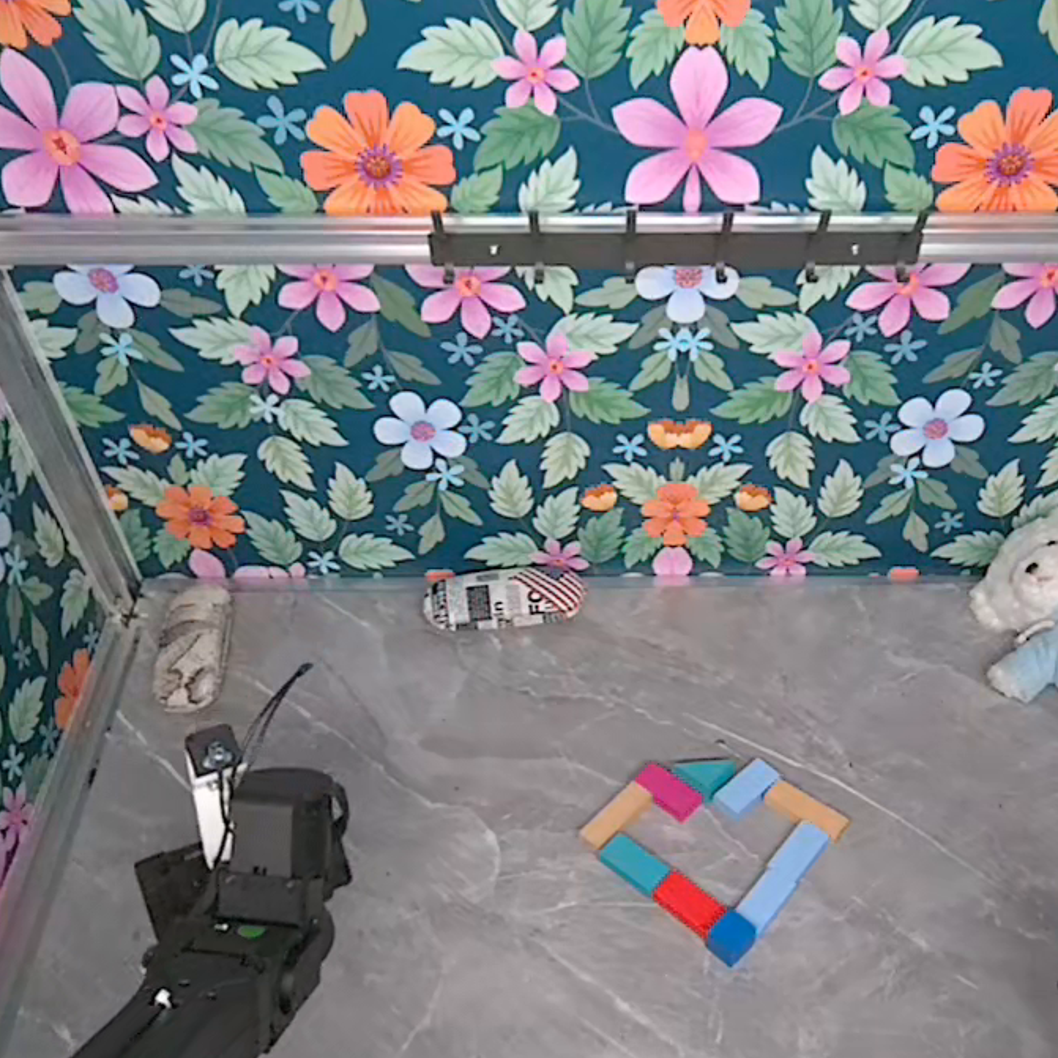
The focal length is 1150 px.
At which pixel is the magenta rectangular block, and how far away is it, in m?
(670, 793), 1.050 m
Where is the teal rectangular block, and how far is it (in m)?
(626, 855), 1.017 m
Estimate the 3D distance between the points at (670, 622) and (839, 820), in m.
0.293
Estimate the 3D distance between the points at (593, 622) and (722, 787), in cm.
25.2
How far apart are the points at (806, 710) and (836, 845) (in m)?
0.155
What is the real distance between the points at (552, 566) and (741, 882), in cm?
42.3
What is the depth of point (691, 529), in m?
1.208
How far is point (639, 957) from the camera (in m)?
0.962
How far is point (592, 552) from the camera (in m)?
1.235
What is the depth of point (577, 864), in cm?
101.7
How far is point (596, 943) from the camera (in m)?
0.969
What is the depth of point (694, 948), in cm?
96.6
